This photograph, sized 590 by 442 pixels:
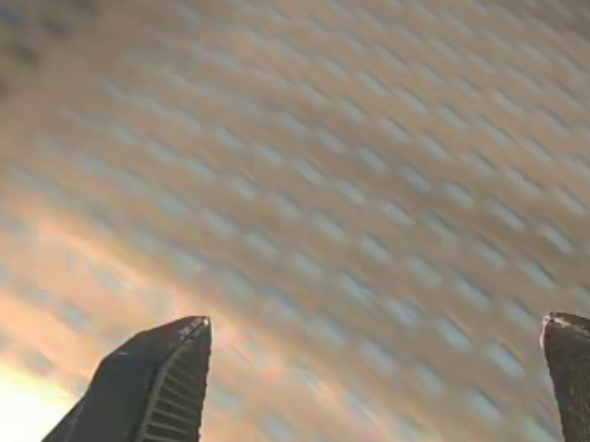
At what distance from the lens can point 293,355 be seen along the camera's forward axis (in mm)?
194

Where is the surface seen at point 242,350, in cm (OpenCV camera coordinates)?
(-1.5, 3.8, 19.4)

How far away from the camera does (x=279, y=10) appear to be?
274 mm

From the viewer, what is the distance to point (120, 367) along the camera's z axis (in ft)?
0.262

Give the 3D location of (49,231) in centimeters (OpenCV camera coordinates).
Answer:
(-7.7, 0.3, 20.9)

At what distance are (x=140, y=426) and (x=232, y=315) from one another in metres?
0.130

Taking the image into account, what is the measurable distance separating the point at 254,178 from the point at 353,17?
3.60 inches

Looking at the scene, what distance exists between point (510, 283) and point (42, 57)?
18.1 cm

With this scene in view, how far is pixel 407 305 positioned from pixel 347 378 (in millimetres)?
32

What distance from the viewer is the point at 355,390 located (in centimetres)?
18.9

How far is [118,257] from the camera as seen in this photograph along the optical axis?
206mm

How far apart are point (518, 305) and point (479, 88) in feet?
0.307

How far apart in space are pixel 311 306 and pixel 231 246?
1.29 inches

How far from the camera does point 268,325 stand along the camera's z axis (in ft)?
0.653

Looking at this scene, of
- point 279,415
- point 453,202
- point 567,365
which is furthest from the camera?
point 453,202

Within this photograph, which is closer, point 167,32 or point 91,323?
point 91,323

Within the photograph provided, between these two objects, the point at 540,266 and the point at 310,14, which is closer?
the point at 540,266

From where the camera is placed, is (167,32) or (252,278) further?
(167,32)

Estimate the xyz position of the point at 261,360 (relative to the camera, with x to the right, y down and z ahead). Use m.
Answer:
(-0.010, 0.041, 0.192)

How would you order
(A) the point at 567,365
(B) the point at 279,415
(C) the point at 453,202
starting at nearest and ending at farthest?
(A) the point at 567,365 → (B) the point at 279,415 → (C) the point at 453,202

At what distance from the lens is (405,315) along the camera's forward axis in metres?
0.204

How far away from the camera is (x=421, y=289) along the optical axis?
21.0cm

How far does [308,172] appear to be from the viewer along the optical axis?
23.2 centimetres
